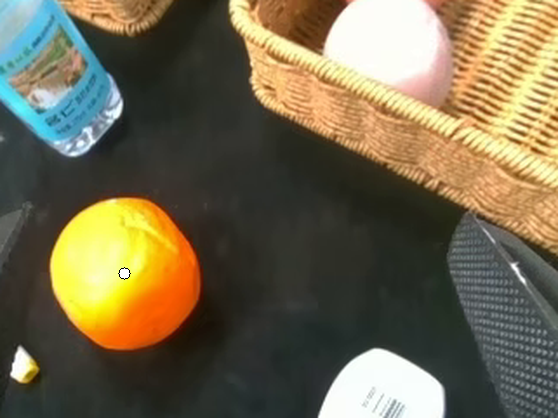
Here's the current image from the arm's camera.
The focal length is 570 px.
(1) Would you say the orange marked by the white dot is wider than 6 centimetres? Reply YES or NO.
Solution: YES
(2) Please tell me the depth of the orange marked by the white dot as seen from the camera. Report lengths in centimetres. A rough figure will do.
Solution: Approximately 26 centimetres
